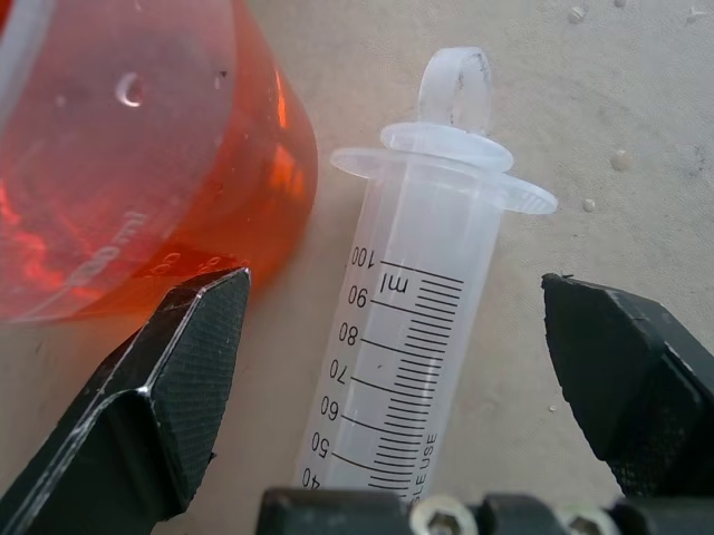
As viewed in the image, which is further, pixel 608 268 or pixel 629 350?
pixel 608 268

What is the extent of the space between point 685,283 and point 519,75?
0.248ft

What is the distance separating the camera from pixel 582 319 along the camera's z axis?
0.084m

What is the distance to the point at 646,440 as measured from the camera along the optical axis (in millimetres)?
67

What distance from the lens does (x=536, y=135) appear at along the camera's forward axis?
0.423 ft

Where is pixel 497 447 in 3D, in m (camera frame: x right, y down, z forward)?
(0.040, 0.049, 0.120)

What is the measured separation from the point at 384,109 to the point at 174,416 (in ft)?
0.346

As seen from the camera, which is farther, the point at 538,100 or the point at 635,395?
the point at 538,100

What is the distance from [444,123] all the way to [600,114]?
0.173 feet

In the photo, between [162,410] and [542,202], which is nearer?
[162,410]

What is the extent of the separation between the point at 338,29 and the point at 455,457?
13.3 cm

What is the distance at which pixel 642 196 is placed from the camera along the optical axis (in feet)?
0.409

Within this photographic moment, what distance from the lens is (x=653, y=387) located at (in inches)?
2.60

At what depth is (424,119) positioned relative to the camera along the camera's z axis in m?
0.113

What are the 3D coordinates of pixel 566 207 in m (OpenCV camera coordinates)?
(0.062, -0.017, 0.126)

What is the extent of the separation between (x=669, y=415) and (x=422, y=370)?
5.3 centimetres

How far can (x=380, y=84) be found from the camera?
135 mm

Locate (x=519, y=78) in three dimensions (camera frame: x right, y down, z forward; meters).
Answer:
(0.050, -0.056, 0.131)

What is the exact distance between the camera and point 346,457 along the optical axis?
108 mm

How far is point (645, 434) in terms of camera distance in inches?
2.65

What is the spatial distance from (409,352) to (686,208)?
0.090 meters
